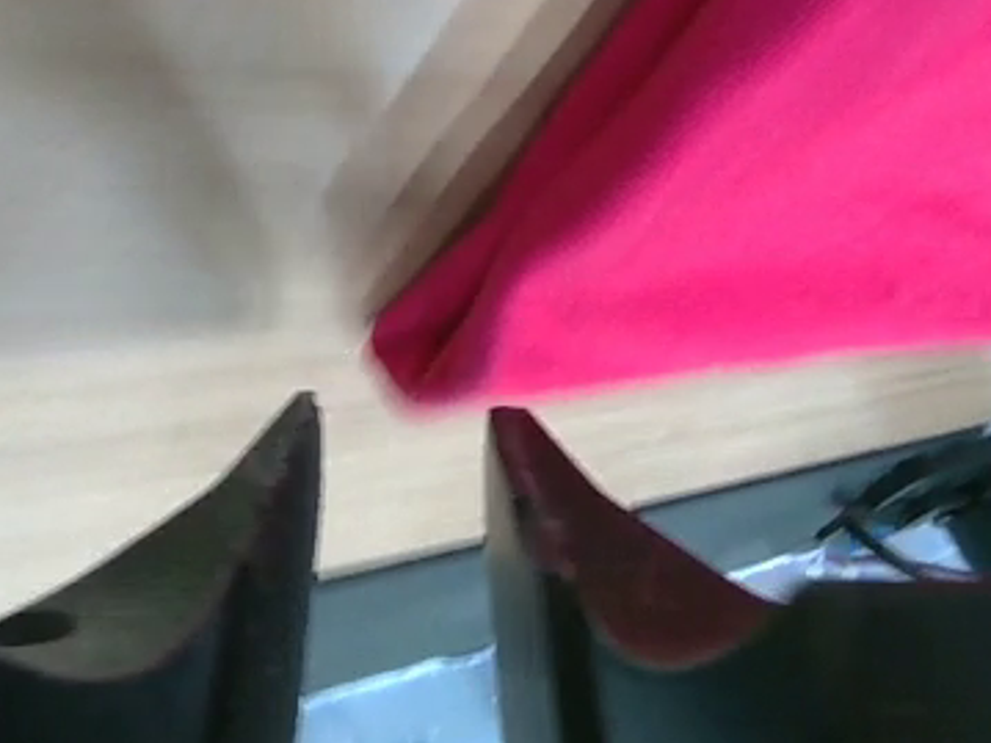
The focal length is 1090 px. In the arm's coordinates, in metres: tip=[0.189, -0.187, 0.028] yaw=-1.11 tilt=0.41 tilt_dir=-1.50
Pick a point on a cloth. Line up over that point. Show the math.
Cloth: at (967, 78)
Going straight down, the gripper lands at: (356, 291)
Gap right in the picture ≈ 0.089 m
Gap up in the picture ≈ 0.020 m
Picture right, in the arm's axes = (cos(yaw), sin(yaw)) = (cos(-1.11), sin(-1.11)) = (0.445, -0.896)
Picture up, in the arm's axes = (-sin(yaw), cos(yaw)) = (0.896, 0.445)
Move = gap right * picture right + gap up * picture up = 0.089 * (0.445, -0.896) + 0.020 * (0.896, 0.445) = (0.058, -0.071) m
Goal = tip + move = (0.189, -0.187) + (0.058, -0.071) = (0.247, -0.258) m
Length of the move = sqrt(0.058^2 + (-0.071)^2) = 0.092 m
Lined up already (within 0.02 m)? 0.092 >= 0.02, so no
